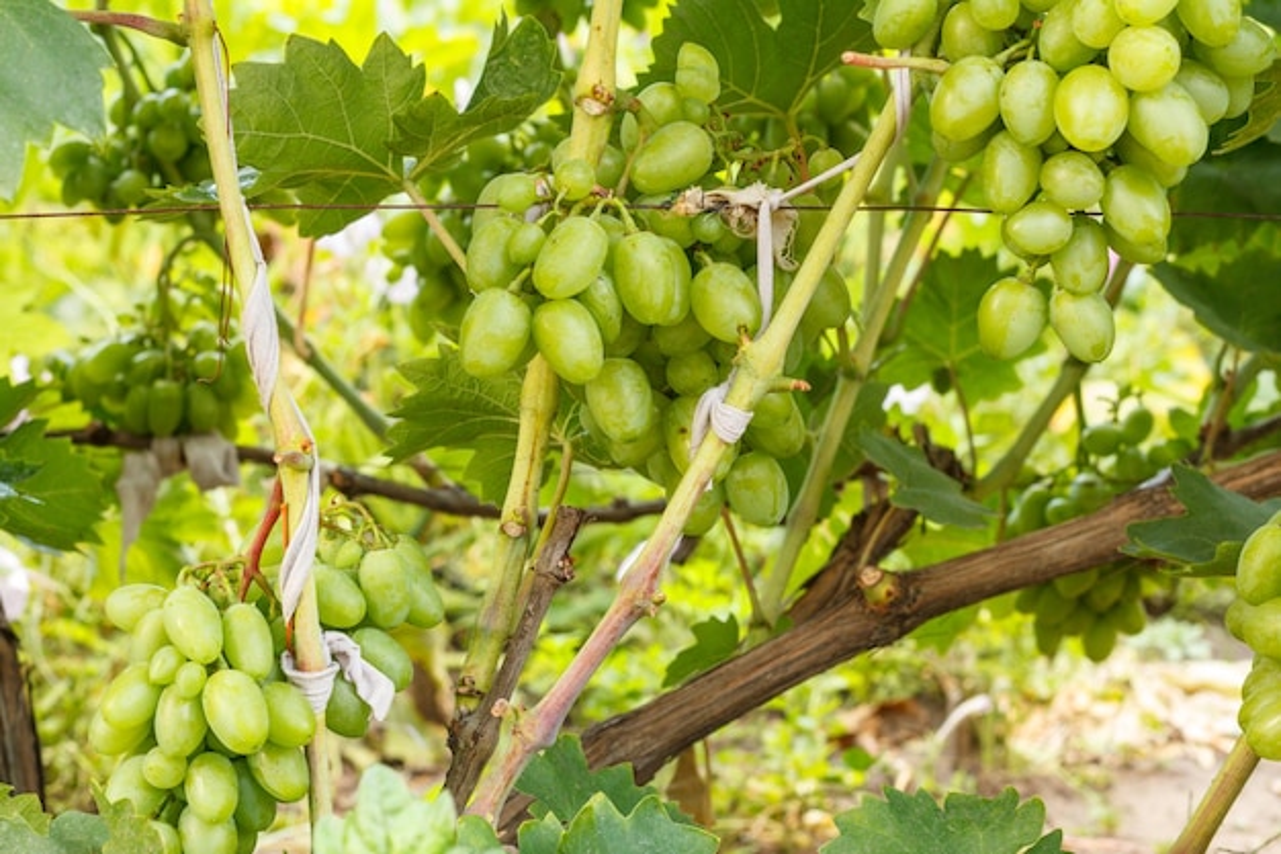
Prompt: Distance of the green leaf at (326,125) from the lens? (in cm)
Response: 75.1 centimeters.

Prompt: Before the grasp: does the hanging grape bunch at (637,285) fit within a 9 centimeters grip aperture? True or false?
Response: False.

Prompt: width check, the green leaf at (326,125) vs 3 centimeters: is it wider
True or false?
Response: True.

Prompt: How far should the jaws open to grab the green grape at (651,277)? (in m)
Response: 0.022 meters.

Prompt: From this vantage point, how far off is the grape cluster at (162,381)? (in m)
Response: 1.135 meters.

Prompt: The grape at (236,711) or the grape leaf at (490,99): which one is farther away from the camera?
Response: The grape leaf.

